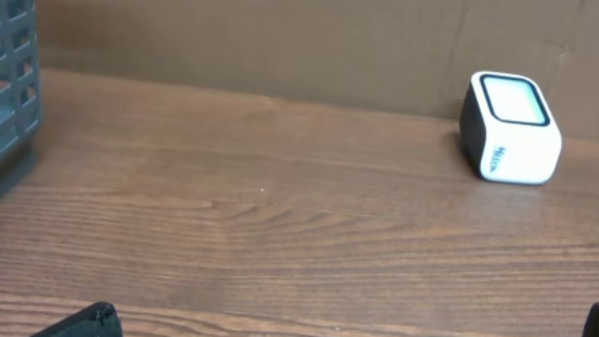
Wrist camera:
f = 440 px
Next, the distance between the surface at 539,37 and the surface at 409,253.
Measured in 3D, the distance from the surface at 539,37 to the surface at 409,253 is 37.4 cm.
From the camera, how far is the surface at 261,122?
The surface at 261,122 appears at a camera distance of 54.3 cm.
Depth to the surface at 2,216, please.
The distance from the camera to the surface at 2,216 comes out to 36.1 cm.
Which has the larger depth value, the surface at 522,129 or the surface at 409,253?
Between the surface at 522,129 and the surface at 409,253, the one lying at greater depth is the surface at 522,129.
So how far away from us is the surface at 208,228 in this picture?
The depth of the surface at 208,228 is 36.9 cm.
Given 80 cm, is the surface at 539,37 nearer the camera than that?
Yes
